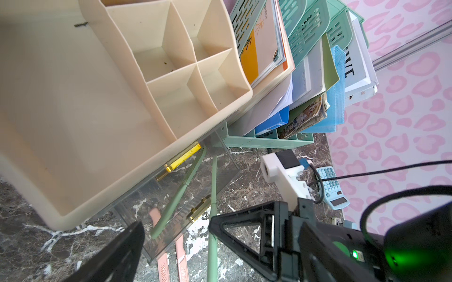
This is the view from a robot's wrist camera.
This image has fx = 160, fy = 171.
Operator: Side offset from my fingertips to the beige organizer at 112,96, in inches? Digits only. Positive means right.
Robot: -3.8
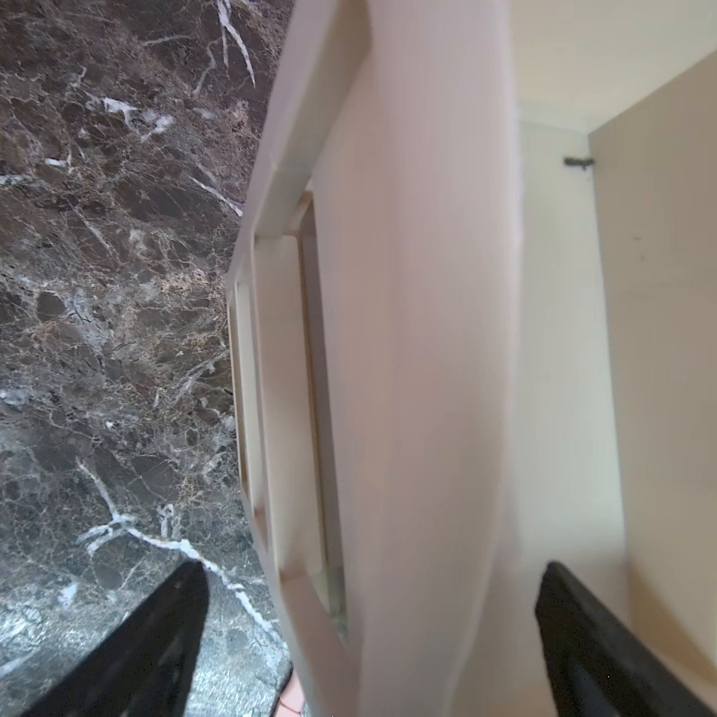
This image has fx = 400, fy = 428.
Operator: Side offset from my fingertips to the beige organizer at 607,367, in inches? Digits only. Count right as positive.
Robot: 2.8
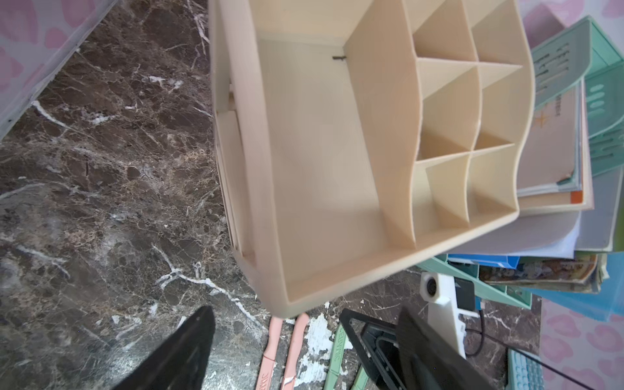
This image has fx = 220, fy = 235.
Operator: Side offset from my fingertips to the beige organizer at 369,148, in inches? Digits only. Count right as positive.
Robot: 1.8
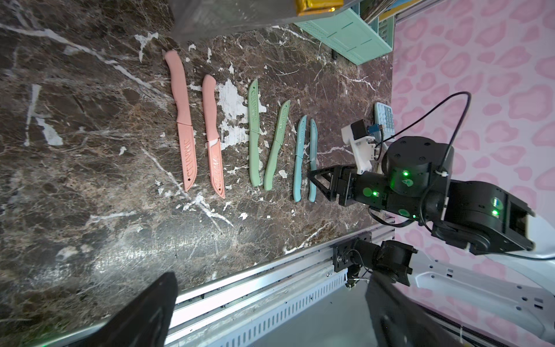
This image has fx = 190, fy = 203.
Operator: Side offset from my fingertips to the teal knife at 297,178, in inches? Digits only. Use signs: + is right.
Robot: 2.1
